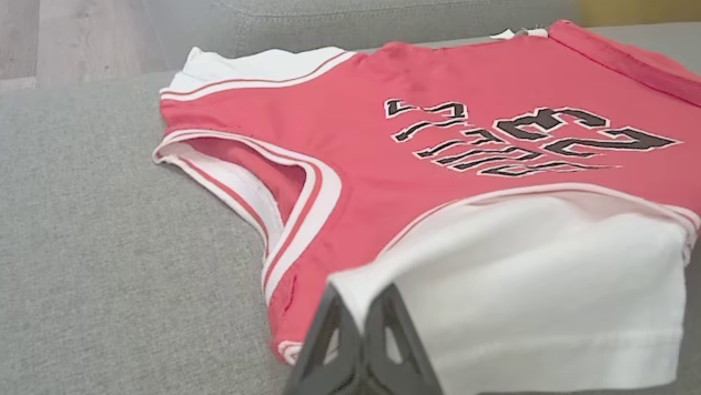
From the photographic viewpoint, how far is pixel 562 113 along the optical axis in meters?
0.383

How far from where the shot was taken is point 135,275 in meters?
0.259

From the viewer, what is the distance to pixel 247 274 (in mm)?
263

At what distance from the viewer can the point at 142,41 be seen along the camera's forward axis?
1.338 m

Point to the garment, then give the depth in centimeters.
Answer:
[526, 155], 32.8 centimeters

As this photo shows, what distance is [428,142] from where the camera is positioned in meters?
0.338

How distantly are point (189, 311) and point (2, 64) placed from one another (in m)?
1.230

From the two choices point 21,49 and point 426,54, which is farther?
point 21,49

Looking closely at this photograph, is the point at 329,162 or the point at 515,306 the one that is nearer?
the point at 515,306

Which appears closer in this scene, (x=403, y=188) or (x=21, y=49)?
(x=403, y=188)

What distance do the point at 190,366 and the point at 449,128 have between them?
0.728 feet

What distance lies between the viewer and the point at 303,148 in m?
0.332

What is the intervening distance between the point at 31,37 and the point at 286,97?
1219 mm

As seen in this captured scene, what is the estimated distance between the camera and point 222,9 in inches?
26.55

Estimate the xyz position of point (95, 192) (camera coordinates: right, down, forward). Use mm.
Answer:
(-143, -3, 306)

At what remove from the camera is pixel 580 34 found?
0.499m

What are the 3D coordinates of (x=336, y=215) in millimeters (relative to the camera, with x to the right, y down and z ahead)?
(-7, 9, 267)

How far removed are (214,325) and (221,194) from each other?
0.292 feet
